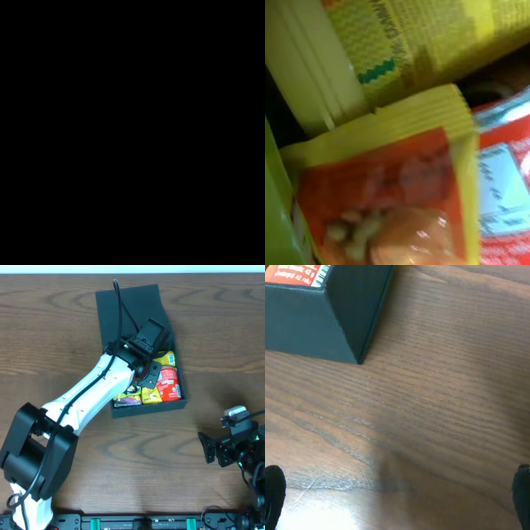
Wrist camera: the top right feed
[request] What's the z-distance of the orange pouch at 404,224 from the camera?
[A] 6 cm [B] 1 cm [C] 3 cm [D] 11 cm
[reply] [D] 11 cm
[request] What's the z-distance of the spot at pixel 341,37 from the camera?
[A] 11 cm [B] 5 cm
[reply] [A] 11 cm
[request] What's the z-distance of the spot at pixel 382,153 from the camera?
[A] 35 cm [B] 24 cm [C] 11 cm [D] 16 cm
[reply] [C] 11 cm
[request] What's the z-distance of the spot at pixel 392,13 from the camera?
[A] 8 cm [B] 4 cm [C] 6 cm [D] 11 cm
[reply] [D] 11 cm
